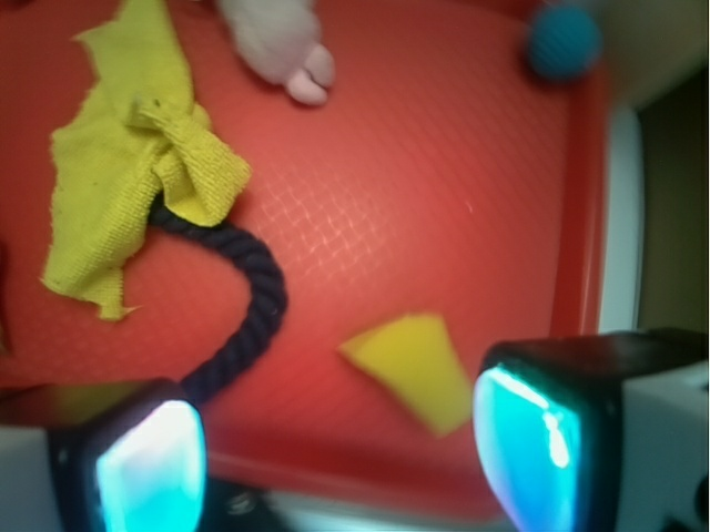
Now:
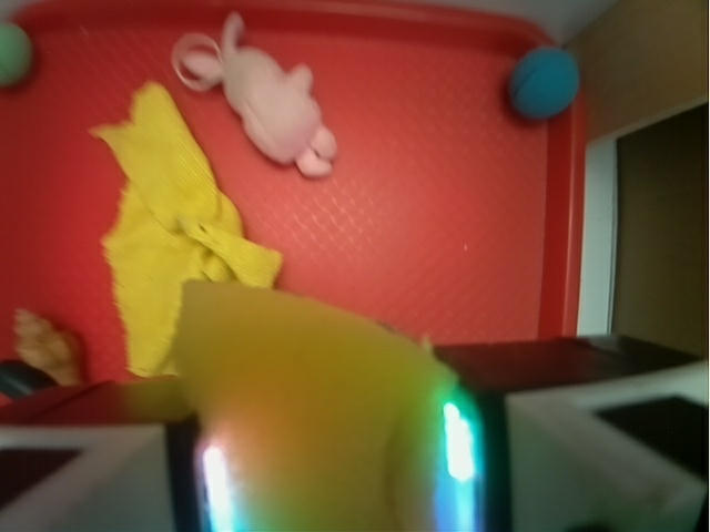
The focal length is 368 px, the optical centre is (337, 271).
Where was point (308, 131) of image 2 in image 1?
[303, 42]
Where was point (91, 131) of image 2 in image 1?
[75, 37]
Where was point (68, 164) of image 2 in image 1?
[46, 66]
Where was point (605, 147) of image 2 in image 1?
[629, 126]
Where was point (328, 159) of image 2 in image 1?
[323, 85]
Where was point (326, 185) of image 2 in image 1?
[317, 116]
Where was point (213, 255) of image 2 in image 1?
[167, 149]
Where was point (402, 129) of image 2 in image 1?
[408, 72]
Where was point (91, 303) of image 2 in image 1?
[27, 212]
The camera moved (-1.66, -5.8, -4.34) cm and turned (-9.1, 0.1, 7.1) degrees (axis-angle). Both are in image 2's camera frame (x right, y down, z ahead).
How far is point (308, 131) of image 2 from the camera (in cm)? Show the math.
Same point in image 1: (303, 42)
Lens distortion: too large to triangulate
Estimated depth ≈ 19.3 cm
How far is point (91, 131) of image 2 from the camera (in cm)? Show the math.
Same point in image 1: (75, 37)
Lens distortion: too large to triangulate
Estimated depth ≈ 21.1 cm
